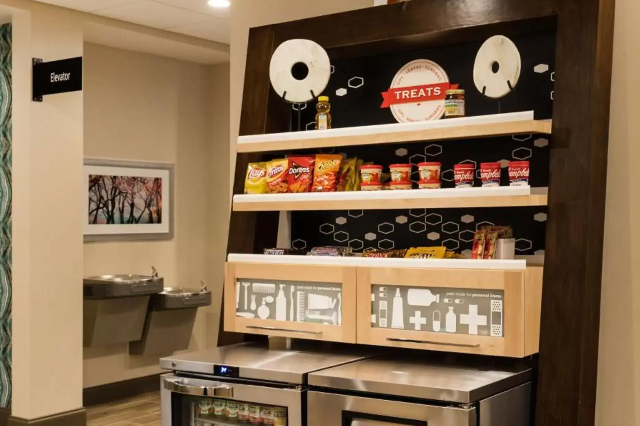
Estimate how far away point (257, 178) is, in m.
3.699
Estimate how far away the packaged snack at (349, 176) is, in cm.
358.4
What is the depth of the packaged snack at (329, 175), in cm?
355.3
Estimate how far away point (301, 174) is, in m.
3.635
